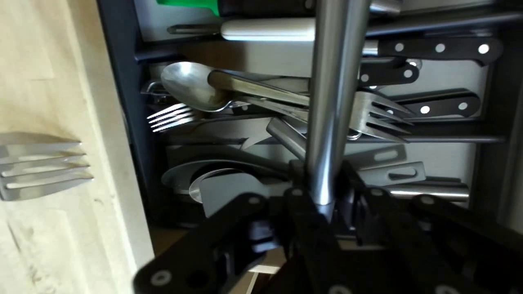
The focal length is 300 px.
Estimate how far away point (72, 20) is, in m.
0.18
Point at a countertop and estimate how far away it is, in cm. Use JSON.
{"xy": [45, 98], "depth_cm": 20.9}
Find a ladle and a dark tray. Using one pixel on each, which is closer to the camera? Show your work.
Ladle: at (335, 102), depth ≈ 12.8 cm
Dark tray: at (125, 61), depth ≈ 35.1 cm
Depths: 12.8 < 35.1
Closer to the camera: ladle
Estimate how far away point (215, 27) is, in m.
0.34
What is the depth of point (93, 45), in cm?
19.7
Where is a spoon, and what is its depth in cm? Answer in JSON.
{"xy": [190, 85], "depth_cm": 33.7}
